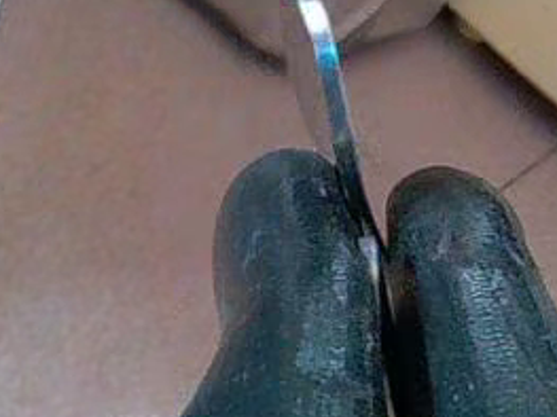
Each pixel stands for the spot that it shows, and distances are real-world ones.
The segment joining pixel (555,41) and pixel (62,242) has a length of 0.219 m.
The straight-line distance between pixel (443,119) and pixel (384,390) is 0.281 m.
Between pixel (555,41) and pixel (384,390), the one more in the foreground is pixel (384,390).
The distance from the camera to pixel (155,282) is 0.225 m.
In the real scene, pixel (37,147) and pixel (553,399) are separated by 0.198 m, point to point.
